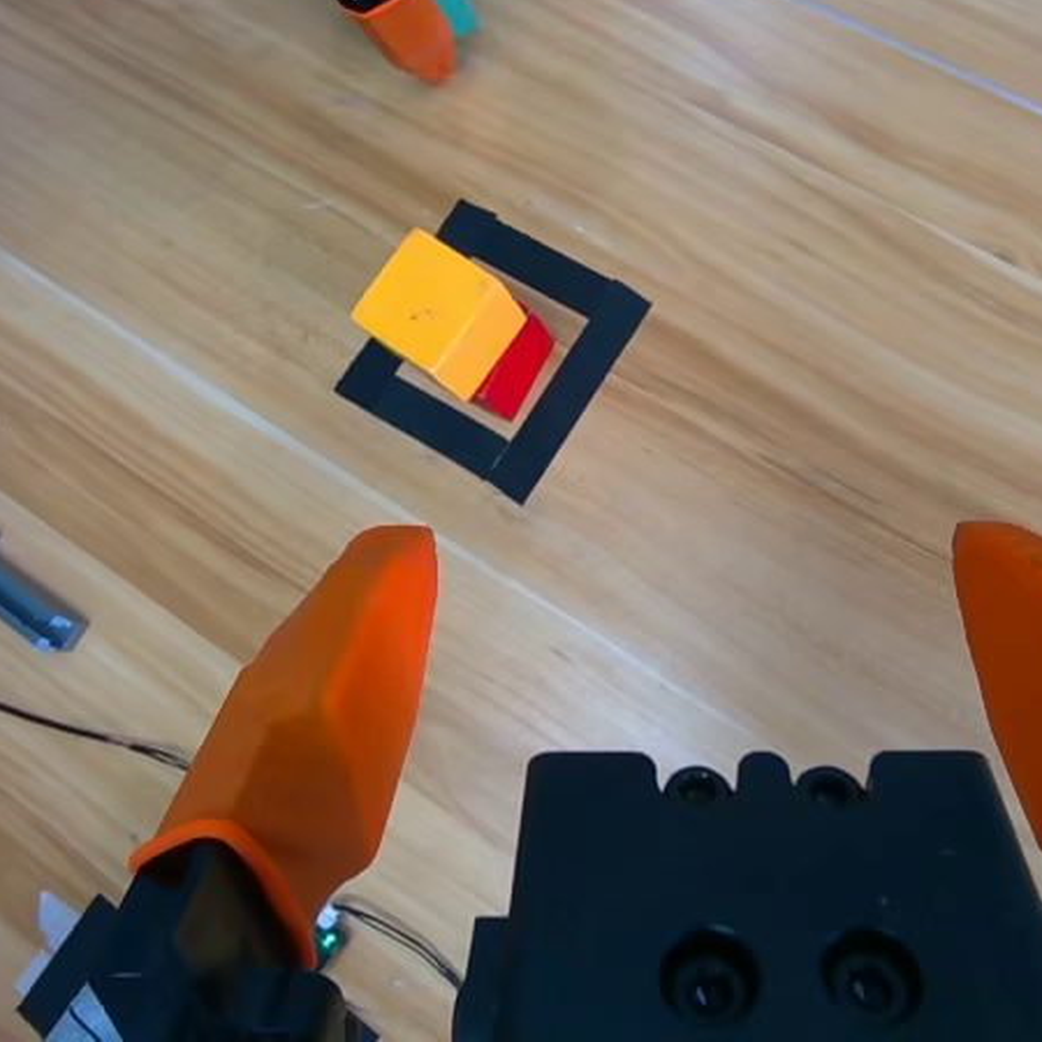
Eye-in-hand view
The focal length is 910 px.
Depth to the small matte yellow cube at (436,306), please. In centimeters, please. Estimated at 31.1 cm.
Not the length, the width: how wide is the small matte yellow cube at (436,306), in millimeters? I'd put it at 49 mm.
